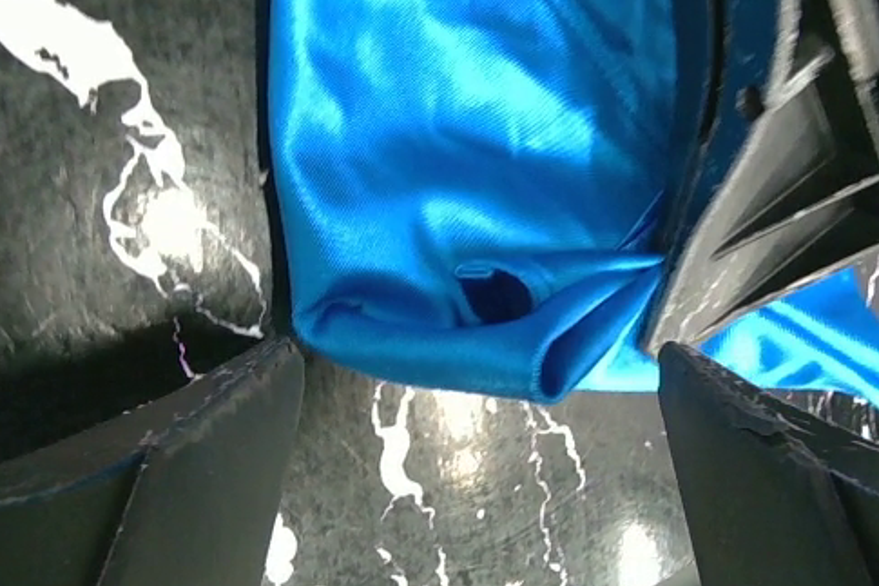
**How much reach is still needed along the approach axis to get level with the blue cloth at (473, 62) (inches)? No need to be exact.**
3 inches

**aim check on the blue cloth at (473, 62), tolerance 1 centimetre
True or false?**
False

